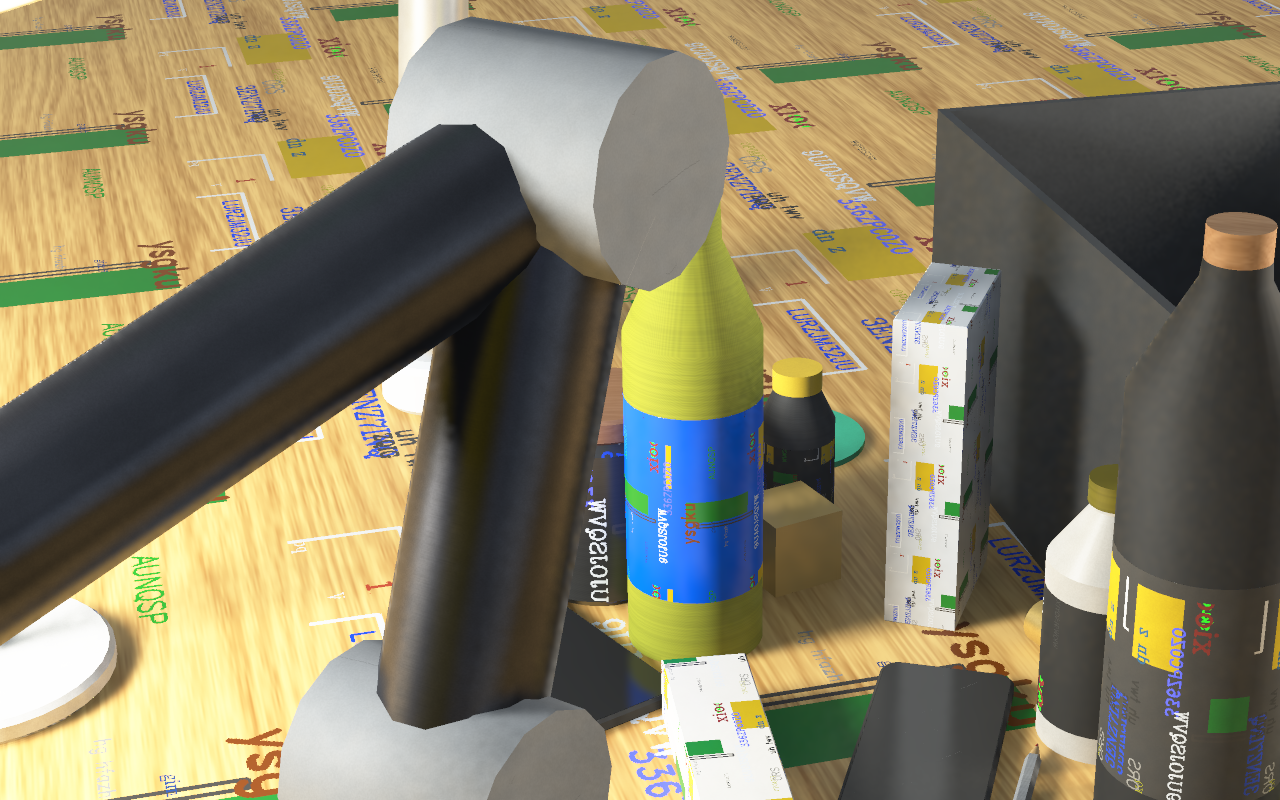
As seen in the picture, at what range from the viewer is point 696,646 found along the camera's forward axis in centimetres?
123.7

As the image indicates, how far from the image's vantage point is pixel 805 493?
133.3 cm

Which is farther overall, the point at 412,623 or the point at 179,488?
the point at 412,623

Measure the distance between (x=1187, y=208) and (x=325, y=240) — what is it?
0.854 metres

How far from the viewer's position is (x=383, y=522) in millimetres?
1408

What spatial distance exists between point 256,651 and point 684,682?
0.260 m

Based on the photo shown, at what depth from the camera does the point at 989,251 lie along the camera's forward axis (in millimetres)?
1370

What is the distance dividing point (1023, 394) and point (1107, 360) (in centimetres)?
13.5

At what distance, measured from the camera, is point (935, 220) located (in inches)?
57.70

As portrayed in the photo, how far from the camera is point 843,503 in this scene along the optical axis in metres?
1.420

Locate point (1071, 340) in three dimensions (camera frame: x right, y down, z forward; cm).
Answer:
(24.0, -3.3, 125.3)

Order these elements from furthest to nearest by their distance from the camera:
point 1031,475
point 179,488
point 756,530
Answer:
point 1031,475 → point 756,530 → point 179,488

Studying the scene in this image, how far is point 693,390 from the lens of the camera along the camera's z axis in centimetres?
117.4

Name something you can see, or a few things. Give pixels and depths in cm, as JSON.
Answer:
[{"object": "box", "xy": [941, 443], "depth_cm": 122.7}]

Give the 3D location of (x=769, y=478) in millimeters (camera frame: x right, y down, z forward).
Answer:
(78, 47, 1359)

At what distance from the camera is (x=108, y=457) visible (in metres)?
0.756

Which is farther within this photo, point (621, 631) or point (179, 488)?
point (621, 631)

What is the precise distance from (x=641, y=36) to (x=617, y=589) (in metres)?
1.252
